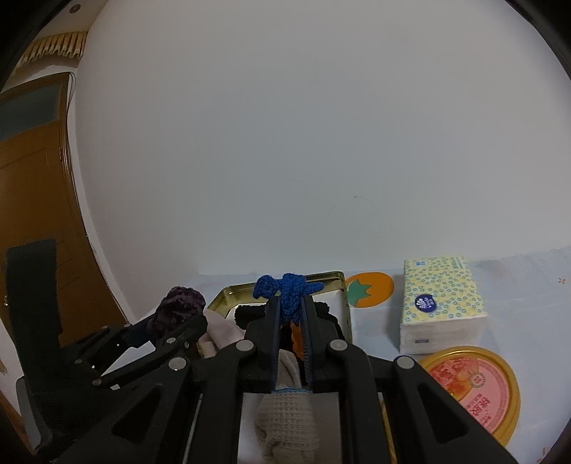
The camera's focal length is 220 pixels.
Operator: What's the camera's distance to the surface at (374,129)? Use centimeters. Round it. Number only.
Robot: 26
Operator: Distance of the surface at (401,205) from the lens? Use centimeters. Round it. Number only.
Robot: 29
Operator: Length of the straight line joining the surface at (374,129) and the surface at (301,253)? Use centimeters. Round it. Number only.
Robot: 23
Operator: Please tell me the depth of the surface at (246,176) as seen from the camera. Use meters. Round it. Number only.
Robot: 0.35
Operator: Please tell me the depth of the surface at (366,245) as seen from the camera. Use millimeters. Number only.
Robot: 330
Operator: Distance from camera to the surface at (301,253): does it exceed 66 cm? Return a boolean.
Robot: False
